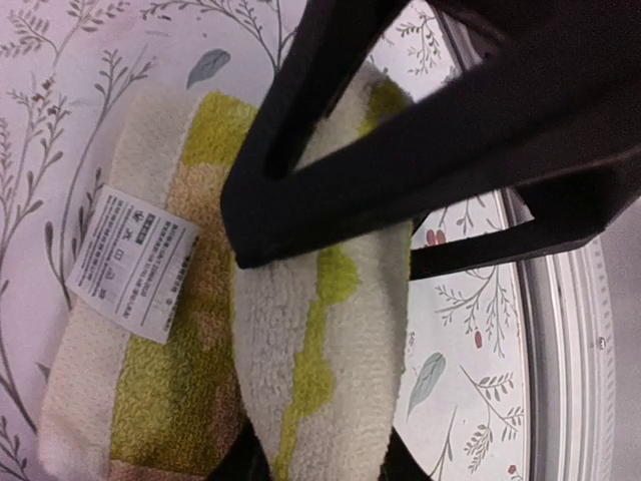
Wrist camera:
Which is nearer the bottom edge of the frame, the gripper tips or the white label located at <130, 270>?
The gripper tips.
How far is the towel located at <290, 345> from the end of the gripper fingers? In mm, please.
47 millimetres.
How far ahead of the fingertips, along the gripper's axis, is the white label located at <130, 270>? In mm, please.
5 millimetres.
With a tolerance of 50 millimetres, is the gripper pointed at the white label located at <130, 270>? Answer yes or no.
No.
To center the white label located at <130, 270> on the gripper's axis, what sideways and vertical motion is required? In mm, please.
Left by 49 millimetres / up by 45 millimetres.
